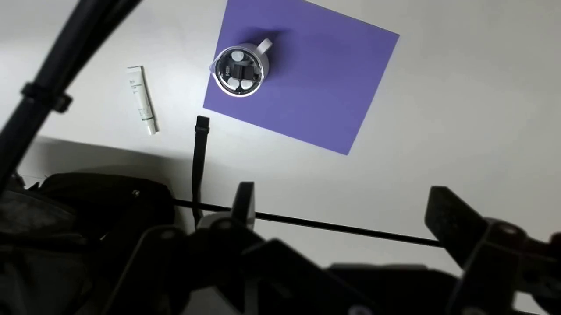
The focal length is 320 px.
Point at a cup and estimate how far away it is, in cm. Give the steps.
Pixel: (263, 72)
Opposite edges: (238, 45), (249, 95)
Size in pixels = √((249 − 238)² + (95 − 45)²) = 51 px
Real size ≈ 8.5 cm
Distance from the camera = focal length × real size ÷ size in pixels = 320 × 8.5 ÷ 51 = 53.3 cm
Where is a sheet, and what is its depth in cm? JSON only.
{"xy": [324, 82], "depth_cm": 64.4}
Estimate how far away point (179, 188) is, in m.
0.762
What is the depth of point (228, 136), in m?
0.702
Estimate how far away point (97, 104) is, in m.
0.693
